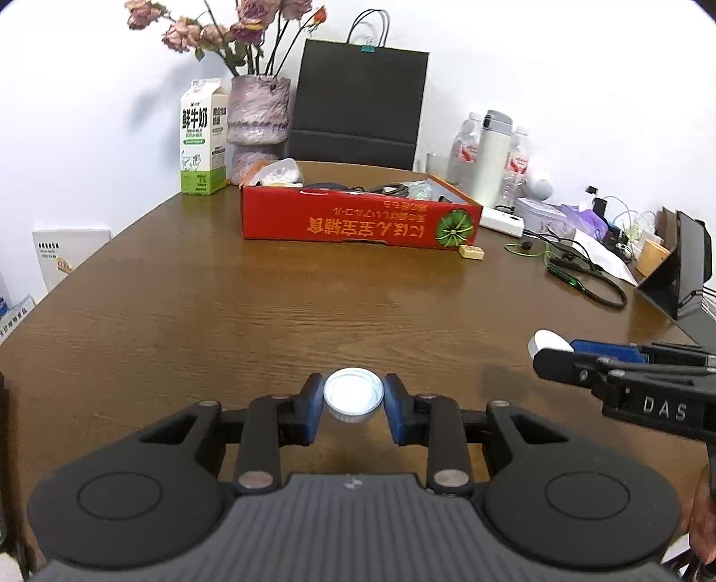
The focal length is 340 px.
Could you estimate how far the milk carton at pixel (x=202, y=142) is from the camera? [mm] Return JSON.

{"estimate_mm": 536}

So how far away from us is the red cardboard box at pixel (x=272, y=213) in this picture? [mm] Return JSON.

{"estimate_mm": 402}

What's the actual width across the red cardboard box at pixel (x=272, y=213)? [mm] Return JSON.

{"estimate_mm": 63}

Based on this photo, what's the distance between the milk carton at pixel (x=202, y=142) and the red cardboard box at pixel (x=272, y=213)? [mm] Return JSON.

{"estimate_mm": 296}

